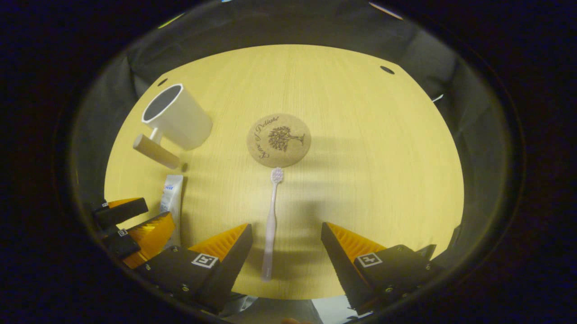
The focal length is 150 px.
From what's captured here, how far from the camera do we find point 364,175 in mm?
203

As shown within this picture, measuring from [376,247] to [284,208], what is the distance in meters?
0.133

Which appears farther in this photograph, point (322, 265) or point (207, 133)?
point (207, 133)

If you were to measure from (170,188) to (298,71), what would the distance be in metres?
0.411

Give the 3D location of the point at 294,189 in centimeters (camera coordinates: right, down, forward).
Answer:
(1.3, 2.1, 20.5)

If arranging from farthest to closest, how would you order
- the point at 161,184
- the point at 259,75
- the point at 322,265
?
1. the point at 259,75
2. the point at 161,184
3. the point at 322,265

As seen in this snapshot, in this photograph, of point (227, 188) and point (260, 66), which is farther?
point (260, 66)

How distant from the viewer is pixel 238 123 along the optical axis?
248mm

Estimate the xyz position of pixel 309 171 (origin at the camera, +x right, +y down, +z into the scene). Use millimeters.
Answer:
(36, -8, 211)

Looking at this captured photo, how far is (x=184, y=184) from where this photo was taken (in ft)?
0.728

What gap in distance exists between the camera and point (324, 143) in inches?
8.78

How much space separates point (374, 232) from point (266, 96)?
13.38 inches

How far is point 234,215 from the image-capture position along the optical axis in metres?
0.199

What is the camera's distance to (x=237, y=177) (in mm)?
216

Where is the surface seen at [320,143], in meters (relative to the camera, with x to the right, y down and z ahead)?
(0.056, -0.058, 0.224)

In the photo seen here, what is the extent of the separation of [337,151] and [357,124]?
7.9 centimetres

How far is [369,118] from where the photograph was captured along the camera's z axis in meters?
0.232

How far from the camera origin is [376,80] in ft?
0.869

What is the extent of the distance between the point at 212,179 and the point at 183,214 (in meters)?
0.094

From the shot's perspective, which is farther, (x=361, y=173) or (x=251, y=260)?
(x=361, y=173)

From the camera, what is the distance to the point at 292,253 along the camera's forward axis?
17.9cm

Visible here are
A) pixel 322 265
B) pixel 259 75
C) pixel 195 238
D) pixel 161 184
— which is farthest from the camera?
pixel 259 75

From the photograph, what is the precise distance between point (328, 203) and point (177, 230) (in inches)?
9.95
